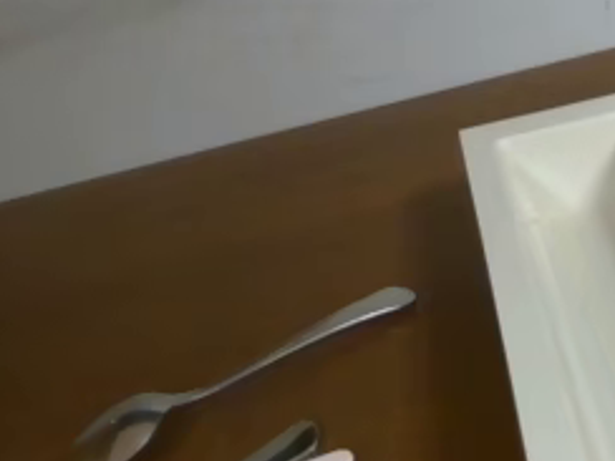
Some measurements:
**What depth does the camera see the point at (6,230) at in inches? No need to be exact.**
26 inches

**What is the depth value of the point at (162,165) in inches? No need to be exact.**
26 inches

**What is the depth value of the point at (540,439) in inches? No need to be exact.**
10 inches

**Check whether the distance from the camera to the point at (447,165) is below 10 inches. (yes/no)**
no

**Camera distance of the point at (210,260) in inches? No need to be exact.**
20 inches

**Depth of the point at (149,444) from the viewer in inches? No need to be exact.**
15 inches

